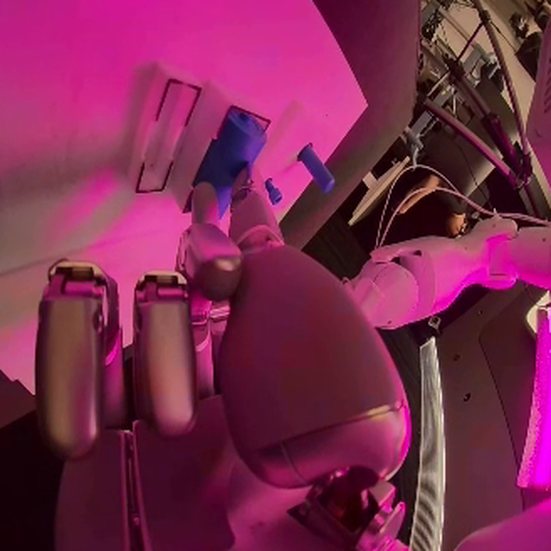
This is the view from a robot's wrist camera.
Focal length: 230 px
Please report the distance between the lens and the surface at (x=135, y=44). 58 mm.
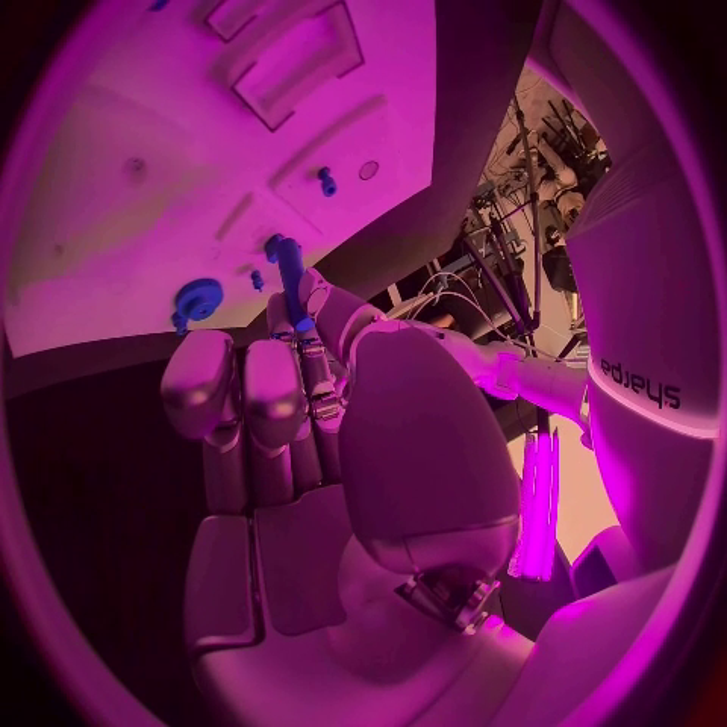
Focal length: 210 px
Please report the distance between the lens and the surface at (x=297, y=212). 190 mm.
